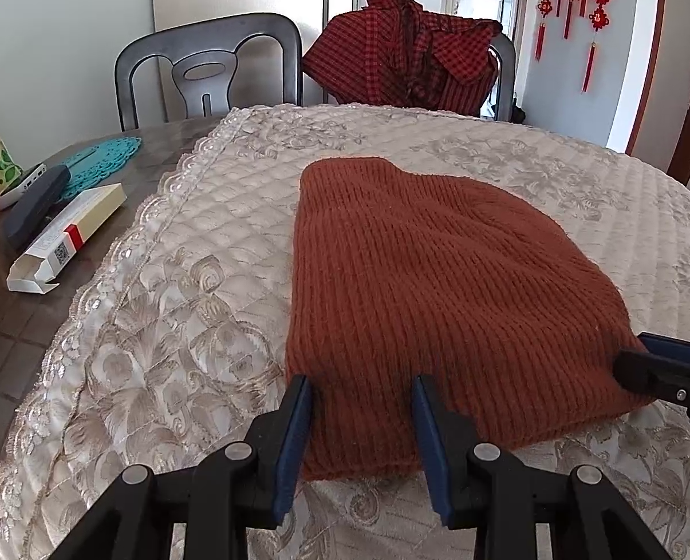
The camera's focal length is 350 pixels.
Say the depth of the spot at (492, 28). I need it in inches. 22.4
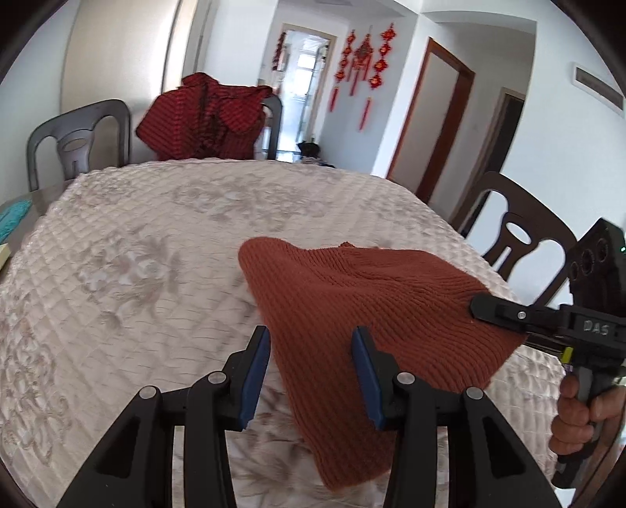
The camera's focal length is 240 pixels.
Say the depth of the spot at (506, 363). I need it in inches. 7.3
